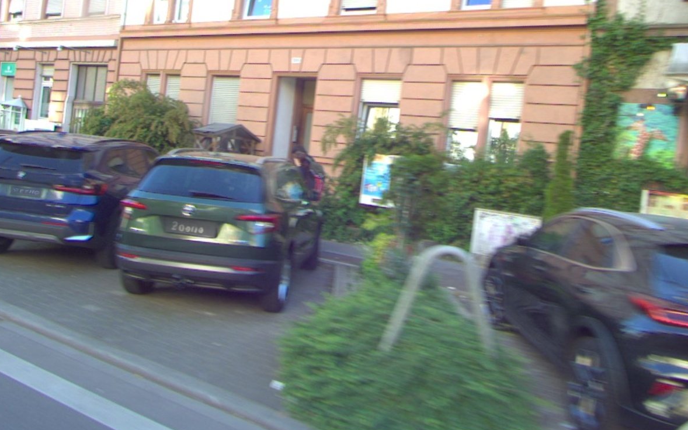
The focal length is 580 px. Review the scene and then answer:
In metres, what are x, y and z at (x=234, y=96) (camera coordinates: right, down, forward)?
(-3.06, -3.18, 15.95)

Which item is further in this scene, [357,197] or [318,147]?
[318,147]

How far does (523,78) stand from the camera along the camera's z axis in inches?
462

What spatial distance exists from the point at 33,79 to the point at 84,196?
16.5m

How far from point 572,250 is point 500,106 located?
7.88 meters

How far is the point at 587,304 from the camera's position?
4075 millimetres

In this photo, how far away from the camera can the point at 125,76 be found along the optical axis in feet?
58.8

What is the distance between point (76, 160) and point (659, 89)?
32.1 ft

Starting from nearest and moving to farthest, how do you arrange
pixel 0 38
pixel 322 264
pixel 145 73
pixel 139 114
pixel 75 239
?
pixel 75 239 → pixel 322 264 → pixel 139 114 → pixel 145 73 → pixel 0 38

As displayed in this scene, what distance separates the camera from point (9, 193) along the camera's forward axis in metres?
6.68

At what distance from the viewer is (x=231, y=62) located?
51.4 feet

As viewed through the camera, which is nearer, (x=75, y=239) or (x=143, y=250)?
(x=143, y=250)

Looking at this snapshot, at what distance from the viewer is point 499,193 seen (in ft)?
33.6

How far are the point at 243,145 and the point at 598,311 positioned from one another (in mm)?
12520

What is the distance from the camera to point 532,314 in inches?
270

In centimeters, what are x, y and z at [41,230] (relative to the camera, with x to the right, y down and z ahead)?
(-345, 17, 657)

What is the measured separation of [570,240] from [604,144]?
684 cm

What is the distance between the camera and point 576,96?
1114 centimetres

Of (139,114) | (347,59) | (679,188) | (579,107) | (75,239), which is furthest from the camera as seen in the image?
(139,114)

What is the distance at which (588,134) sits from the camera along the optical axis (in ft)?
36.2

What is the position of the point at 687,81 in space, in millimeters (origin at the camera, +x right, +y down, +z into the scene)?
(5137, -1931, 8561)

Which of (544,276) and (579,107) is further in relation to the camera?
(579,107)

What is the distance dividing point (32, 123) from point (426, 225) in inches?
678
